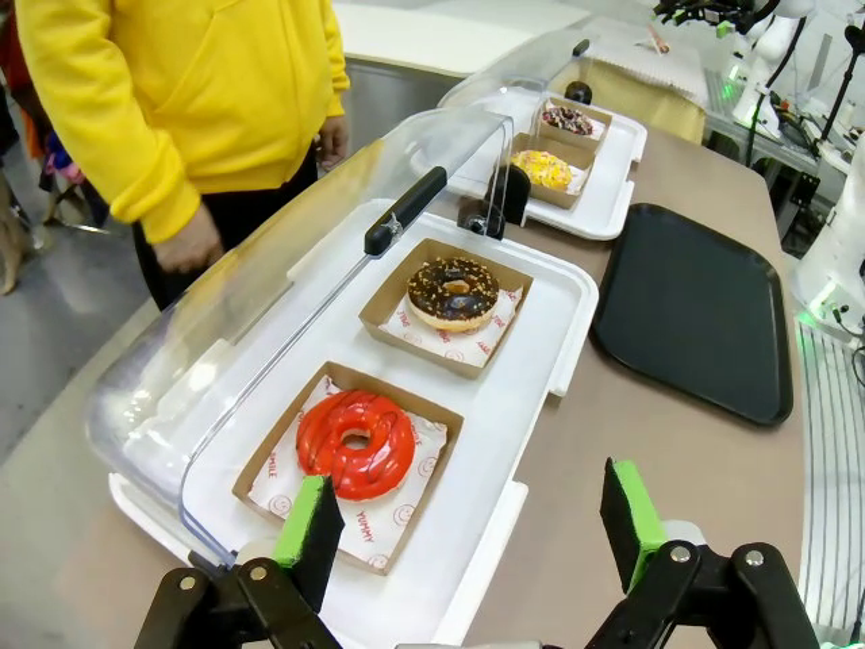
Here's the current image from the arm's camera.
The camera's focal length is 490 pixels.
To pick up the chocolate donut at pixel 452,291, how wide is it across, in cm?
Approx. 8.9 cm.
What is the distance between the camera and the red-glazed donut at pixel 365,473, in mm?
Approx. 344 mm.
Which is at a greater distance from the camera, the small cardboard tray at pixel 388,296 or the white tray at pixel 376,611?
The small cardboard tray.
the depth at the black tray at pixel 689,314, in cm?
Approx. 54.4 cm.
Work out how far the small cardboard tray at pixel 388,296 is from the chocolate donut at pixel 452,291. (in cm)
Approx. 6.5 cm.
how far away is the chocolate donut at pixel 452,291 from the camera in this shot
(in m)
Approx. 0.497 m.
